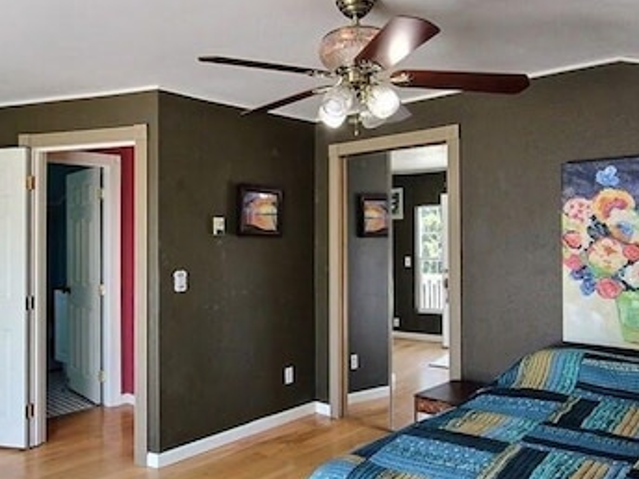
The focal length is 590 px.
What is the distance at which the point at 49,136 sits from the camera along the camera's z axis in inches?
151

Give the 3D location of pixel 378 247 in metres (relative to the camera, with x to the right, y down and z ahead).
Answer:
(0.50, 0.07, 5.24)

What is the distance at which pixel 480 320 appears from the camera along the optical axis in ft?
12.6

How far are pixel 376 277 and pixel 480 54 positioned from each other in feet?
8.37

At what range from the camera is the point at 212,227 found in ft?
13.1

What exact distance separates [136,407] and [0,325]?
3.66 ft

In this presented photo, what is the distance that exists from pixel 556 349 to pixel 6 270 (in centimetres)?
343

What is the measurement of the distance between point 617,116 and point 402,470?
7.80 feet

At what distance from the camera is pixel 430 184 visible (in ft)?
26.8

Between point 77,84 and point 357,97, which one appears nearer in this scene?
point 357,97

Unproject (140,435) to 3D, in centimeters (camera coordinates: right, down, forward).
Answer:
(-112, 122, 365)

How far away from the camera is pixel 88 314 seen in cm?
500

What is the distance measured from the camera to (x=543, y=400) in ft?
9.51

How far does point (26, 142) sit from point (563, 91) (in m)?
3.42

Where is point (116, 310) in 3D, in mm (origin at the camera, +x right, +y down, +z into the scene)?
(-1724, 601, 4911)

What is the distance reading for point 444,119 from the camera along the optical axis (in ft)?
13.1

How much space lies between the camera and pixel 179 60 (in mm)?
3088

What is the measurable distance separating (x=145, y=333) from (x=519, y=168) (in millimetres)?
2524

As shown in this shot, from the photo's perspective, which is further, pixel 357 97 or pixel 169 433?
pixel 169 433

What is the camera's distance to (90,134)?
3758 millimetres

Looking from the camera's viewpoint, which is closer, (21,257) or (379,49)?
(379,49)

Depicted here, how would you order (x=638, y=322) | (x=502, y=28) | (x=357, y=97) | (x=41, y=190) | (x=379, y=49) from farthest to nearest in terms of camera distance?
(x=41, y=190), (x=638, y=322), (x=502, y=28), (x=357, y=97), (x=379, y=49)

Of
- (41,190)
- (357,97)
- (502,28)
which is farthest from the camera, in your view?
(41,190)
